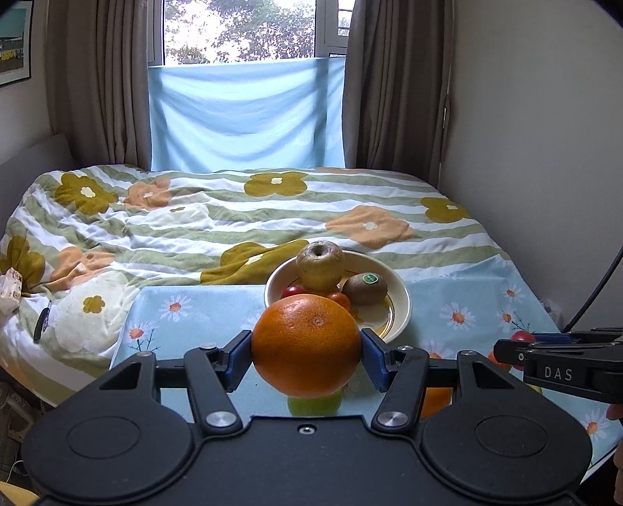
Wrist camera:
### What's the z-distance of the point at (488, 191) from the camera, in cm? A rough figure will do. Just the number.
105

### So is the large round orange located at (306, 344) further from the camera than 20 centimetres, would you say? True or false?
false

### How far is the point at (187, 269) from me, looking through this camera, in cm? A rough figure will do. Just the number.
77

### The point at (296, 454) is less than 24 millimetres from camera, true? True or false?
false

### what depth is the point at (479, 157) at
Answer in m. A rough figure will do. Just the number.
1.08

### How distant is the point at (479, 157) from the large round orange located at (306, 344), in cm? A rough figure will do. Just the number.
135

